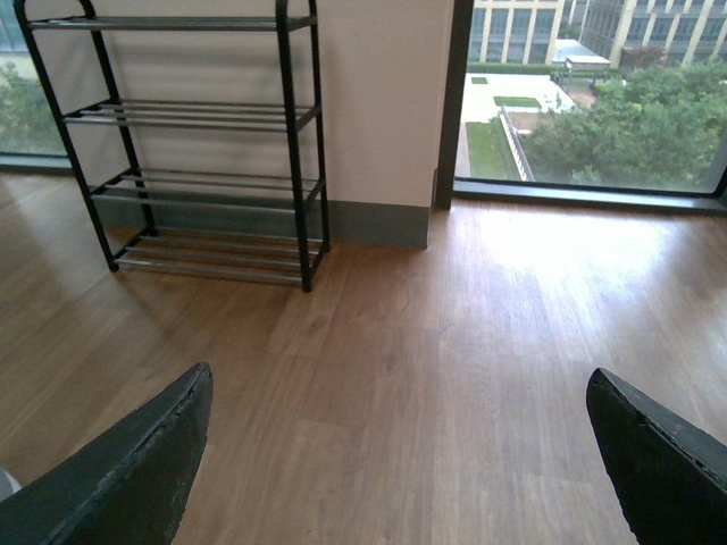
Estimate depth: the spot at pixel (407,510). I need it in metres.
0.600

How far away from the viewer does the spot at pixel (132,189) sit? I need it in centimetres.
116.6

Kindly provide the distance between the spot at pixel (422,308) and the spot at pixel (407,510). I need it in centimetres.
44.5

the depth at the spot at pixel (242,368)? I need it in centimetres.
81.4

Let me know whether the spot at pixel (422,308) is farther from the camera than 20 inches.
Yes

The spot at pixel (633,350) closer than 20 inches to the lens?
No

